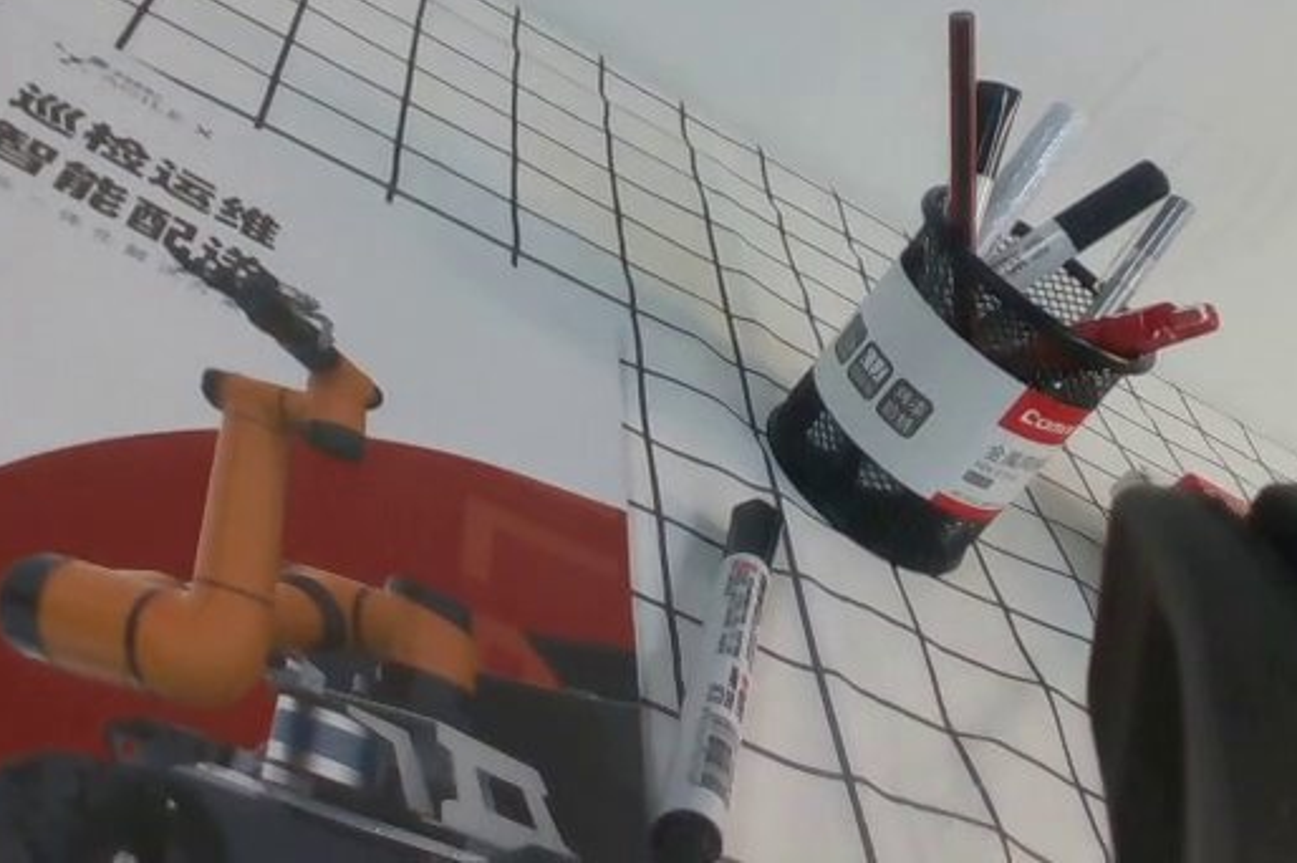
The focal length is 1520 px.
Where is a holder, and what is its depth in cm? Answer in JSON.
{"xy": [914, 427], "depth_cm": 48.1}
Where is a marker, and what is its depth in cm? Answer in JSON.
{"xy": [690, 826], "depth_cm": 32.2}
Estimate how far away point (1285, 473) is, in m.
0.86
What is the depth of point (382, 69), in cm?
59.8
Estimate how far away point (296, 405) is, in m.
0.38
